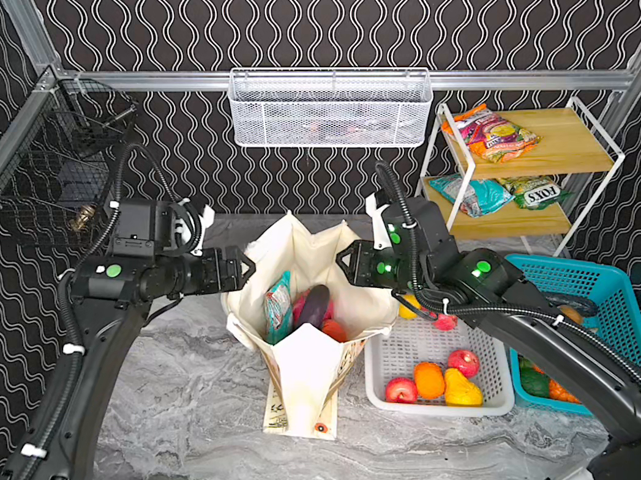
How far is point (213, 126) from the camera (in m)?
1.068
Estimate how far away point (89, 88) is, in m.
0.942
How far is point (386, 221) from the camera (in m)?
0.544
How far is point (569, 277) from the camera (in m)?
1.014
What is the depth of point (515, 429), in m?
0.879
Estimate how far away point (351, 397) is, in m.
0.914
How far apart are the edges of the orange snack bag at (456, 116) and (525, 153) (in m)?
0.149
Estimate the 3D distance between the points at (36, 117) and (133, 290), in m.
0.569
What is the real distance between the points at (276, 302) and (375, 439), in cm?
32.2
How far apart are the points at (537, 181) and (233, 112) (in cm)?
68.4
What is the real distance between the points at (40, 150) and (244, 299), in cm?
53.3
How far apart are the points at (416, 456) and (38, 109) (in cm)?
96.4
